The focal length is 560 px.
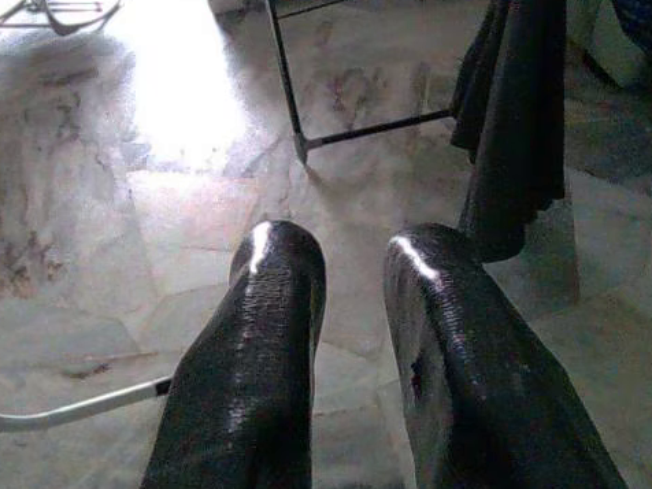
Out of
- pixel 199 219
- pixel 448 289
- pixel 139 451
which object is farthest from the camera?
pixel 199 219

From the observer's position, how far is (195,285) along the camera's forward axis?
3.365 feet

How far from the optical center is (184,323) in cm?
97.2

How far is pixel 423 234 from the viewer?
0.300ft

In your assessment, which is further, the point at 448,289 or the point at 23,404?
the point at 23,404

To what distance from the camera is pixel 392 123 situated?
1.218 metres

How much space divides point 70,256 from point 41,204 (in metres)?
0.204

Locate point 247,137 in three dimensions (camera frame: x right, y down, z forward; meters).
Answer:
(-0.188, -0.254, 1.314)

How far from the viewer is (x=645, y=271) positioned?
94.8 centimetres

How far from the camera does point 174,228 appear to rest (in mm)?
1132

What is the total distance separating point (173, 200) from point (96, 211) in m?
0.169

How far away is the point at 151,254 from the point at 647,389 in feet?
2.880

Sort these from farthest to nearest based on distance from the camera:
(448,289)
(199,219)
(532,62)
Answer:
(199,219)
(532,62)
(448,289)

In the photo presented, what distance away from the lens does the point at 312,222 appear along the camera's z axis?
110.6cm

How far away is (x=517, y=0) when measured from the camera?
541 mm

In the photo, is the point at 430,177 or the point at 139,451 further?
the point at 430,177

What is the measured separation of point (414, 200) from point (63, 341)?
2.304ft

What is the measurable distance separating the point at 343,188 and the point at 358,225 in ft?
0.371

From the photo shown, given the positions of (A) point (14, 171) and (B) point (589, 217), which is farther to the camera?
(A) point (14, 171)

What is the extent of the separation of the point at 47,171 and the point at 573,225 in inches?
45.65

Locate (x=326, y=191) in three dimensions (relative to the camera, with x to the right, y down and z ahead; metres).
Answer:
(0.001, -0.112, 1.164)

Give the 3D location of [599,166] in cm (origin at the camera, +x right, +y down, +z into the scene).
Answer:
(55.0, -15.8, 112.1)

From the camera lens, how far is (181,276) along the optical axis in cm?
104.4
